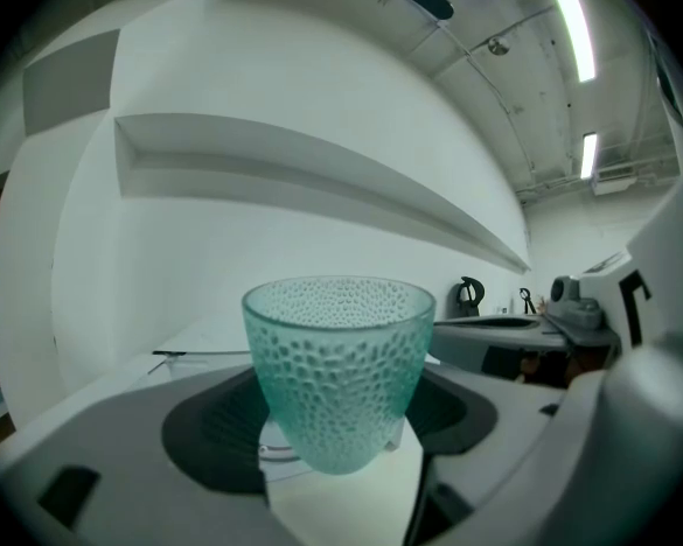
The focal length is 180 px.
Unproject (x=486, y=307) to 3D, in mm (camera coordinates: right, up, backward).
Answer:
(1222, -285, -1228)

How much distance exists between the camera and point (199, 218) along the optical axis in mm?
374

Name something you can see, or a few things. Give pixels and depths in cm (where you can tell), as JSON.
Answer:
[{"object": "bare ceiling", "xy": [515, 106]}, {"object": "dark kettle", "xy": [467, 296], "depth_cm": 96.0}]

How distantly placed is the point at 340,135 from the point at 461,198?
715mm

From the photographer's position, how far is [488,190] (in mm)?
1150

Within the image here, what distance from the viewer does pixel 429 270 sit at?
2.658 ft

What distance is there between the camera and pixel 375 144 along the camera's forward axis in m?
0.486

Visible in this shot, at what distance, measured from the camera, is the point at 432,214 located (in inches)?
33.01

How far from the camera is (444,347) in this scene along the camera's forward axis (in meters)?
0.113

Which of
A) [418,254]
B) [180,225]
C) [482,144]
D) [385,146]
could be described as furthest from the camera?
[482,144]

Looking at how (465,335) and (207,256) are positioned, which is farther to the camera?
(207,256)

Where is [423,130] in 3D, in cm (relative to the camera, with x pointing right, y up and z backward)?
(39.8, 70.1, -68.0)

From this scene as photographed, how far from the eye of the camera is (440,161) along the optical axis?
2.333 feet

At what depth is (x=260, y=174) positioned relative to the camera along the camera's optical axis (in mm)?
460

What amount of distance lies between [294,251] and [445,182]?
2.421 feet

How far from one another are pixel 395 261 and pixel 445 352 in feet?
1.990

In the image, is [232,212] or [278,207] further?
[278,207]

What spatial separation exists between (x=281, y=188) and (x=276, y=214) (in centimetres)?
8.8
